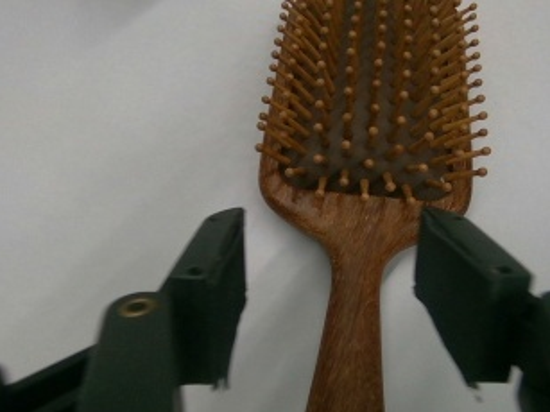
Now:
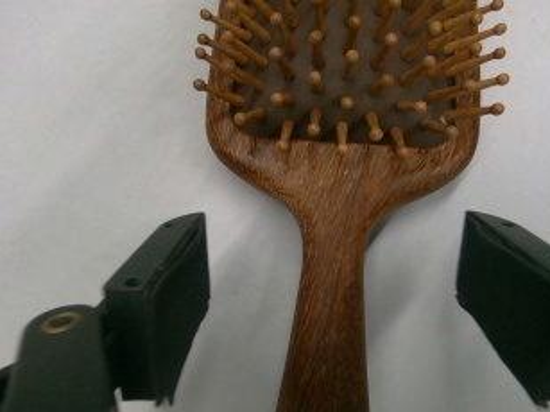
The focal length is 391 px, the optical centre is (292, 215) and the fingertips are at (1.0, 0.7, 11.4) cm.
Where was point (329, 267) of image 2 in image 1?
[353, 289]
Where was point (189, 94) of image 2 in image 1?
[244, 156]
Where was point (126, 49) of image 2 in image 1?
[196, 122]
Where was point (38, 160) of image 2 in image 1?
[121, 201]
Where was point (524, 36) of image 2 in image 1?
[507, 121]
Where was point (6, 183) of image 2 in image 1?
[94, 218]
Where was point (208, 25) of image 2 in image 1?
[265, 107]
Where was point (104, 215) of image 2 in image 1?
[170, 246]
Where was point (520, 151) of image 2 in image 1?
[508, 208]
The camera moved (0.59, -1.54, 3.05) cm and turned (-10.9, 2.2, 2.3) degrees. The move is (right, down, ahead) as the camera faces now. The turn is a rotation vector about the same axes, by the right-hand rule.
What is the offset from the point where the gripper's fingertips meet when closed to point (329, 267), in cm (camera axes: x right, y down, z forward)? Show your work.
Same point in image 1: (353, 289)
Lens distortion: small
With the camera's turn undone = (353, 289) rotated by (10.9, -2.2, -2.3) degrees = (338, 211)
Shift in y = 211 - 267 = -56 px
Pixels from centre = 211 - 215 = -4 px
Depth = (focal length * move down - pixels from centre * move ahead) / shift = (391 * (-1.54) - (-4) * 3.05) / (-56) = (-602.14 - (-12.2)) / (-56) = -589.94 / (-56) = 10.5 cm
Right of the camera = (x - centre x) * depth / focal length = (329 - 292) * 10.5 / 391 = 1.0 cm
Down from the camera = (y - centre y) * depth / focal length = (267 - 215) * 10.5 / 391 = 1.4 cm
Offset = (right, down, depth) - fingertips = (1.0, 1.4, 10.5) - (1.0, 0.7, 11.4) = (0.0, 0.7, -0.9) cm
Would closing now pinch that exact spot? yes
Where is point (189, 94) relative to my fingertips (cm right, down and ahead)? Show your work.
Same point in image 1: (244, 156)
Lens distortion: small
With the camera's turn undone = (244, 156) rotated by (10.9, -2.2, -2.3) degrees = (222, 79)
Shift in x = 222 - 189 = 33 px
Pixels from centre = 222 - 292 = -70 px
Depth = (focal length * move right - pixels from centre * move ahead) / shift = (391 * 0.59 - (-70) * 3.05) / 33 = (230.69 - (-213.5)) / 33 = 444.19 / 33 = 13.5 cm
Right of the camera = (x - centre x) * depth / focal length = (189 - 292) * 13.5 / 391 = -3.6 cm
Down from the camera = (y - centre y) * depth / focal length = (94 - 215) * 13.5 / 391 = -4.2 cm
Offset = (right, down, depth) - fingertips = (-3.6, -4.2, 13.5) - (1.0, 0.7, 11.4) = (-4.6, -4.9, 2.1) cm
Would closing now pinch that exact spot? no
